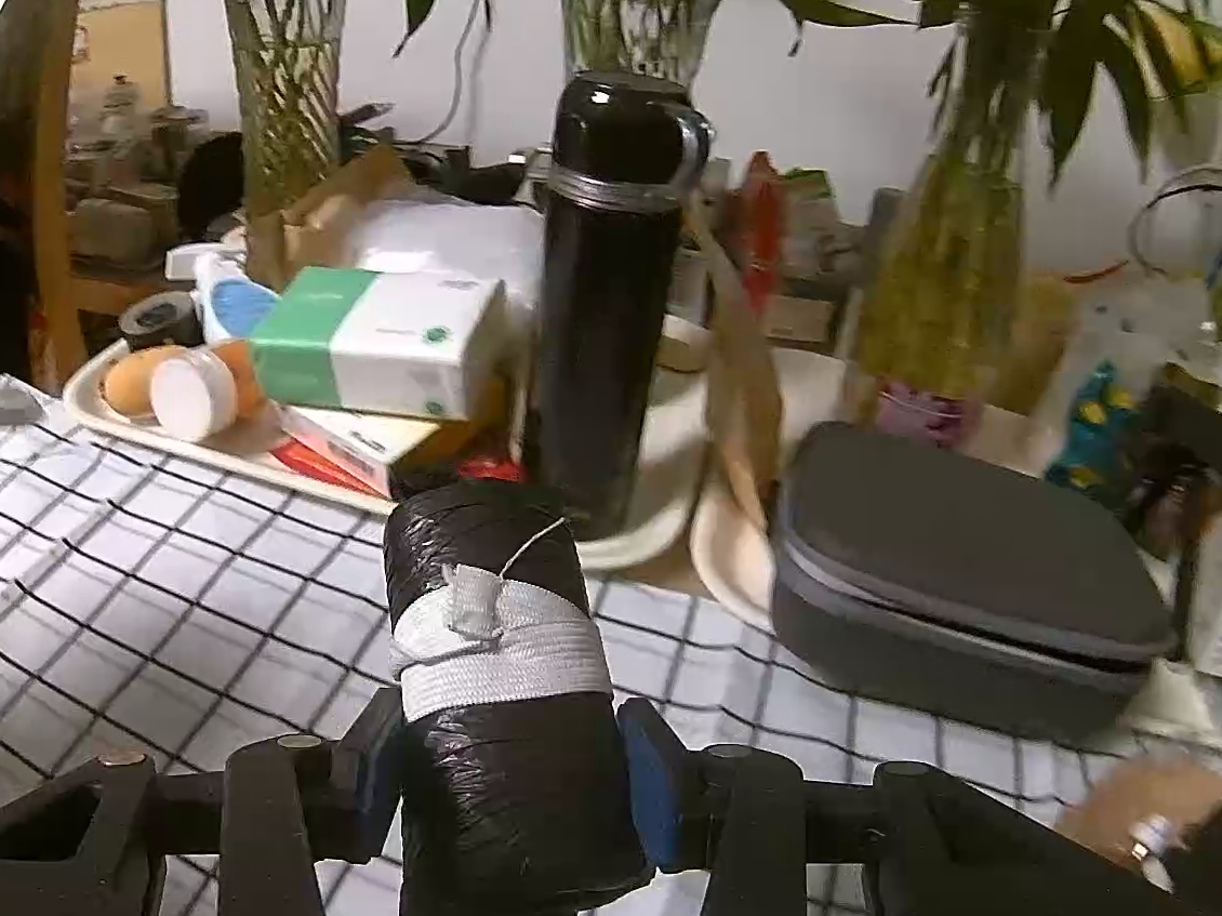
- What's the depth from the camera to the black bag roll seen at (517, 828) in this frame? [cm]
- 11 centimetres or so.
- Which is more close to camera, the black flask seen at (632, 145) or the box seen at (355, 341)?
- The black flask.
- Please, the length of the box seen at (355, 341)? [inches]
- I'd put the box seen at (355, 341) at 6 inches.
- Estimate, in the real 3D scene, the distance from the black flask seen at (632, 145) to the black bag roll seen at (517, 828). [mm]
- About 284 millimetres.
